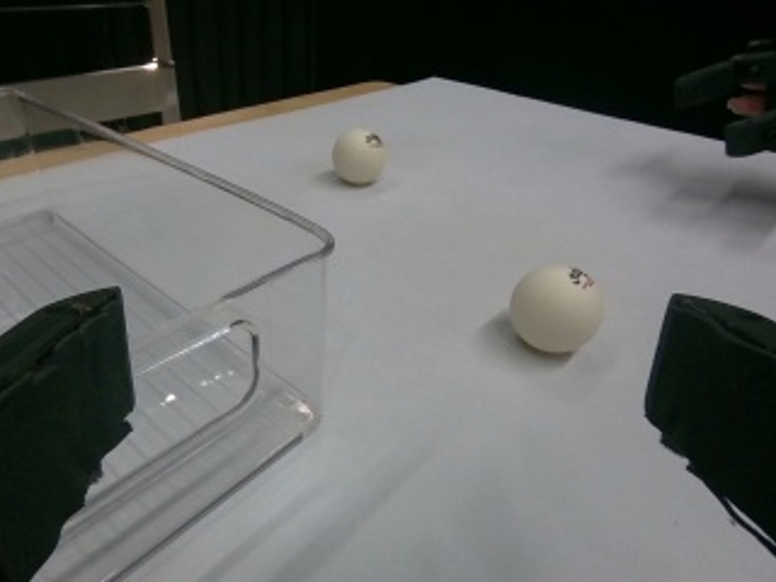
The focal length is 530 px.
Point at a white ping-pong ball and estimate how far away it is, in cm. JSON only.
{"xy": [558, 297], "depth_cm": 22.4}
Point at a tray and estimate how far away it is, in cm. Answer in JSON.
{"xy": [52, 212], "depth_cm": 33.1}
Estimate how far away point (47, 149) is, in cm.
29.8
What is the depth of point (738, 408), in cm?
7.3
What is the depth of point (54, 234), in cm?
31.9
